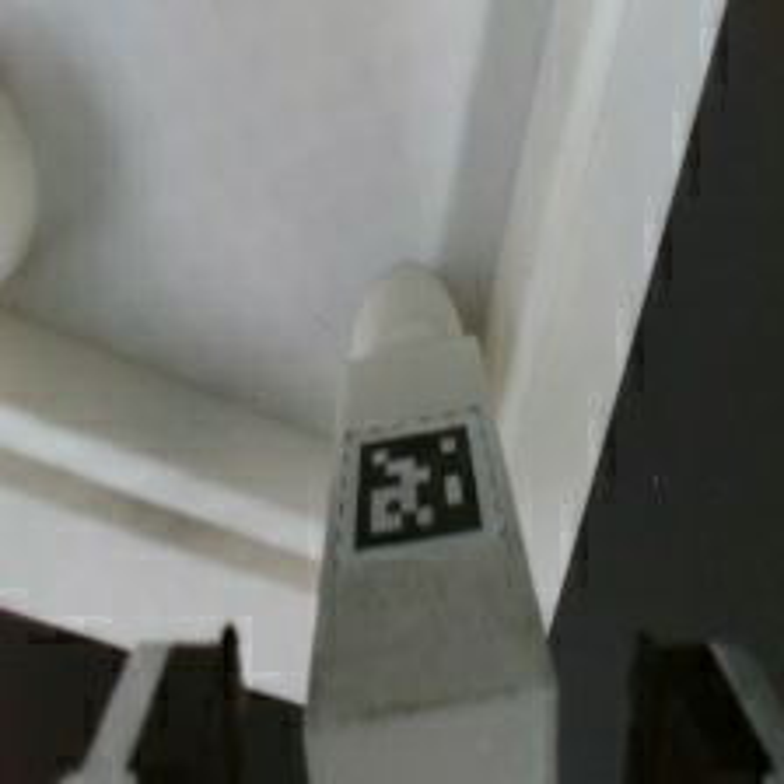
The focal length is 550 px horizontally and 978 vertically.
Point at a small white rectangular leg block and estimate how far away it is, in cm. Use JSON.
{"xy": [432, 656], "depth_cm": 7.0}
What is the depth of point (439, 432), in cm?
10.1
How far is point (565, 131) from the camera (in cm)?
11.7
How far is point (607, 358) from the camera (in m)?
0.130
